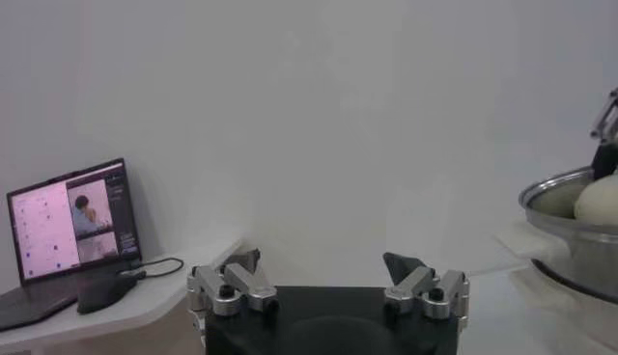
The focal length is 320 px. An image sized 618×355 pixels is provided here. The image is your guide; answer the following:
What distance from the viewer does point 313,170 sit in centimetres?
70.6

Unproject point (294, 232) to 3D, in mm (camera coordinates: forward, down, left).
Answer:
(730, 122, 38)

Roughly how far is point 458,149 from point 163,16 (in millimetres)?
715

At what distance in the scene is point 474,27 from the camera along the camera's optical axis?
61.8 centimetres

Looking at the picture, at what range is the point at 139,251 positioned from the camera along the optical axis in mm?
742

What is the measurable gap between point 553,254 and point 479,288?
0.338 m

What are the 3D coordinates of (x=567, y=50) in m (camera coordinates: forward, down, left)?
(0.592, -0.241, -0.484)

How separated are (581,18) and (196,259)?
0.863 metres

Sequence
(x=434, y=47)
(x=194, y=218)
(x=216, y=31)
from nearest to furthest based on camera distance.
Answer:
(x=434, y=47), (x=216, y=31), (x=194, y=218)

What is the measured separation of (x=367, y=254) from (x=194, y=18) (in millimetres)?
655

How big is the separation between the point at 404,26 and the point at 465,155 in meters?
0.292

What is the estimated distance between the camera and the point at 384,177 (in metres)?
0.683

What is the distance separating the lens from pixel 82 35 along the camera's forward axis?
0.760 m

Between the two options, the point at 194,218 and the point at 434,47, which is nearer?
the point at 434,47

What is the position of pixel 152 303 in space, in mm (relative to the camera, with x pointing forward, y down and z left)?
(448, 177, 225)

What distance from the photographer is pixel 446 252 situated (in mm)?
678

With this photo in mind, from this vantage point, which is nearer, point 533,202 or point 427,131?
point 533,202

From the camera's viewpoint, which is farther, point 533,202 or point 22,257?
point 22,257

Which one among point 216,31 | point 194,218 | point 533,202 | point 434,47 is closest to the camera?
point 533,202

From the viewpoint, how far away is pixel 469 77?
630 millimetres

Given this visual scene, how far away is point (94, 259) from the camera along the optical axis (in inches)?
29.78

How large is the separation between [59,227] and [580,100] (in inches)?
46.55

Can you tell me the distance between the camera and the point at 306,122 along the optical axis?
0.696 metres
